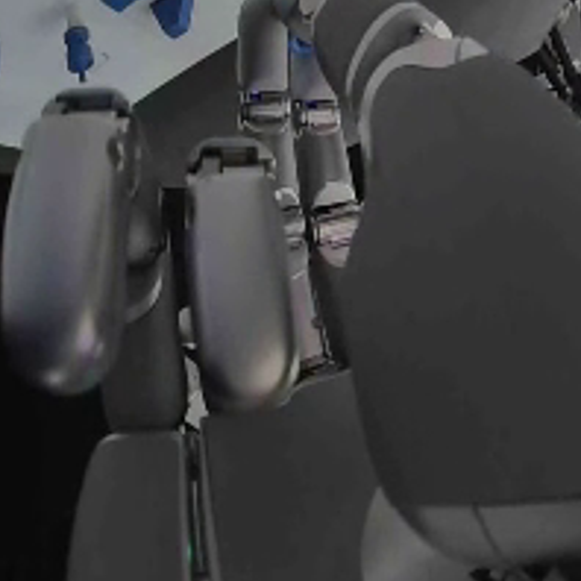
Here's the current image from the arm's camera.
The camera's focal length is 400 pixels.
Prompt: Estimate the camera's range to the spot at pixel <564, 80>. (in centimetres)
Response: about 61 cm

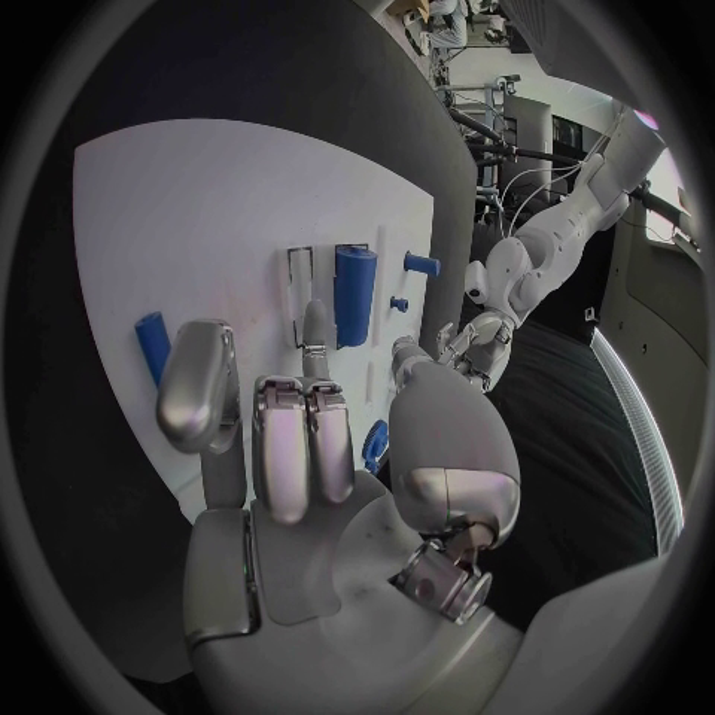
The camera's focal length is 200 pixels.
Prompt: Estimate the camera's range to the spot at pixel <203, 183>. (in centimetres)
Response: about 7 cm

